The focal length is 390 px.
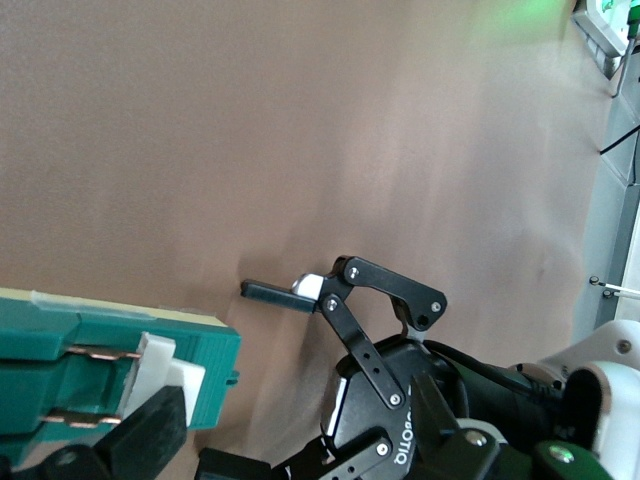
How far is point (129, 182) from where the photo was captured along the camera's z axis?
165 mm

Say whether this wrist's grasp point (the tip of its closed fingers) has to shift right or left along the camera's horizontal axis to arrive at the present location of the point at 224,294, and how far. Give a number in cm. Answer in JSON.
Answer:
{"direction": "left", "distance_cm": 4.0}

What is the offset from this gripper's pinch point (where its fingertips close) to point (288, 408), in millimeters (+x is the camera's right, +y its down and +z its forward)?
(-10, 44, 76)

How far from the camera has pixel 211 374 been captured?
16.9 cm

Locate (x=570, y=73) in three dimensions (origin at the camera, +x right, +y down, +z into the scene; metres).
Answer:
(0.290, -0.196, 0.448)

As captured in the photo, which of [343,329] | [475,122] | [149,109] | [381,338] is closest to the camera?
[149,109]

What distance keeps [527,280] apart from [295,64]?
0.37 m

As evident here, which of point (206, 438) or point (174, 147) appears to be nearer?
point (174, 147)

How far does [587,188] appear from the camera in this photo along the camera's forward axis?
0.54 metres

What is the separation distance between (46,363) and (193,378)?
0.05 meters

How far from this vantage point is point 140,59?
16.2 centimetres

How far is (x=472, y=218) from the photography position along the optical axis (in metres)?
0.35

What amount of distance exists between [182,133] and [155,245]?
5.3cm

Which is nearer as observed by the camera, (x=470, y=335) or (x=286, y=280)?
(x=286, y=280)

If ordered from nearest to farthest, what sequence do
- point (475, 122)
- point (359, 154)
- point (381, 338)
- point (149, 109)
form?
point (149, 109) → point (359, 154) → point (381, 338) → point (475, 122)

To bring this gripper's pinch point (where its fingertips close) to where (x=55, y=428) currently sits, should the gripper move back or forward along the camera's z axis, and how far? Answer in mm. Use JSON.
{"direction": "back", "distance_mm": 34}

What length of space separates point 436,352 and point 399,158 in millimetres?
139

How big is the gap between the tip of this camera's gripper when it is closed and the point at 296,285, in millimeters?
49

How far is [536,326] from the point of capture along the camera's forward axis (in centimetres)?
48.3

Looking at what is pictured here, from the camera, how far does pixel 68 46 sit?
14.5cm

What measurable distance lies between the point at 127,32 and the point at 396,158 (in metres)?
0.18

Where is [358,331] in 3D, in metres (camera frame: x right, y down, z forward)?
(0.018, 0.044, 0.188)

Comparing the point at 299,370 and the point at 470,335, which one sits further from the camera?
the point at 470,335

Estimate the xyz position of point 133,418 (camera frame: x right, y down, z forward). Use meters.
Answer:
(-0.058, 0.054, 0.118)

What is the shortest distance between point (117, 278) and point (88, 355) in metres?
0.04

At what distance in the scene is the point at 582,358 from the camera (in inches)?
8.73

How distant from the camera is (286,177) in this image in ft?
0.71
